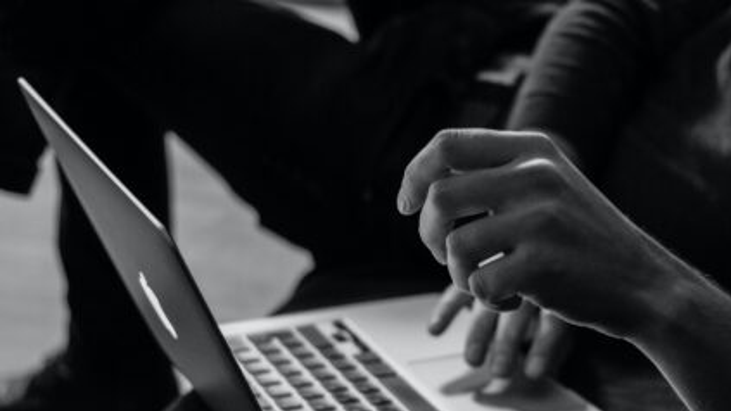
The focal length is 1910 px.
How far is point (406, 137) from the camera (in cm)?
156.7
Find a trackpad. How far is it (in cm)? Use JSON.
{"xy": [491, 392], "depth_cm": 130.3}
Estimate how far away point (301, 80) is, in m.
1.606
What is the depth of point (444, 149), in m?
1.041
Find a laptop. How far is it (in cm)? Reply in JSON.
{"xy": [362, 401], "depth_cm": 126.0}
